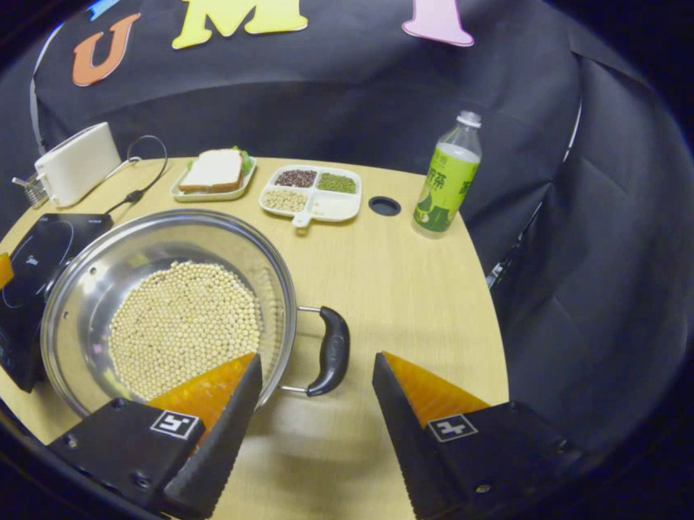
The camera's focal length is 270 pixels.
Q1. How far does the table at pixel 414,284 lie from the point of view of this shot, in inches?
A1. 12.7 in.

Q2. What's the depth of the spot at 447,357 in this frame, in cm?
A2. 25.5 cm.

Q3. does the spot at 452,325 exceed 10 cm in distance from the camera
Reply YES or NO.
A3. YES.

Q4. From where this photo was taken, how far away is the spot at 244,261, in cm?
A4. 25.4 cm.

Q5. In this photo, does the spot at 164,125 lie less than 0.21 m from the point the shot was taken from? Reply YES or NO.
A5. NO.

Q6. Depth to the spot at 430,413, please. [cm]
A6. 8.3 cm.

